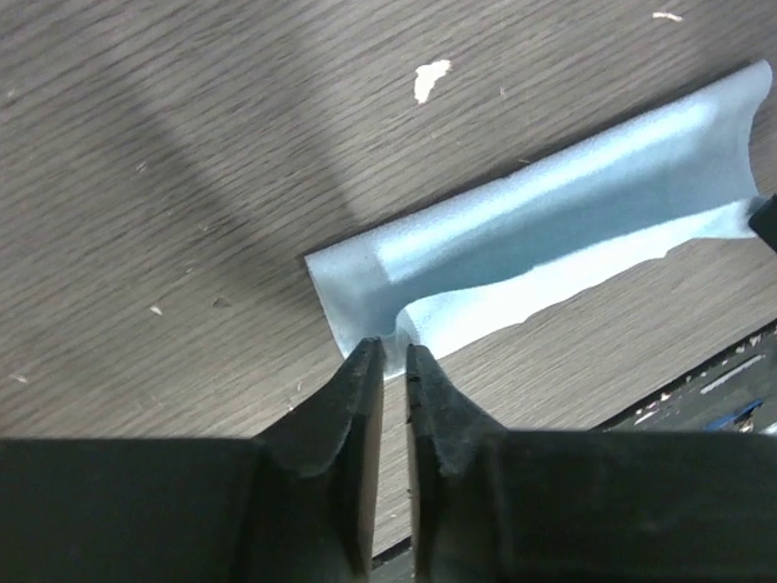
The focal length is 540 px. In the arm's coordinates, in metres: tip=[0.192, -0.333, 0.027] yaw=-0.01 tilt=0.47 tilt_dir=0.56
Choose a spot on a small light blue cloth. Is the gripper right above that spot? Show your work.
Small light blue cloth: pixel (446, 275)
Going straight down, the gripper lands at: (379, 330)
Offset right in the picture ≈ 0.020 m
Offset up in the picture ≈ 0.014 m
Picture right, in the arm's axes = (cos(yaw), sin(yaw)) = (cos(-0.01), sin(-0.01)) = (1.000, -0.010)
Picture up, in the arm's axes = (-sin(yaw), cos(yaw)) = (0.010, 1.000)
Move = offset right · picture right + offset up · picture up = 0.020 · (1.000, -0.010) + 0.014 · (0.010, 1.000) = (0.020, 0.014) m
New position = tip + move = (0.192, -0.333) + (0.020, 0.014) = (0.212, -0.319) m
Length of the move = √(0.020² + 0.014²) = 0.024 m
Lined up (within 0.02 m)? 0.024 ≥ 0.02, so no
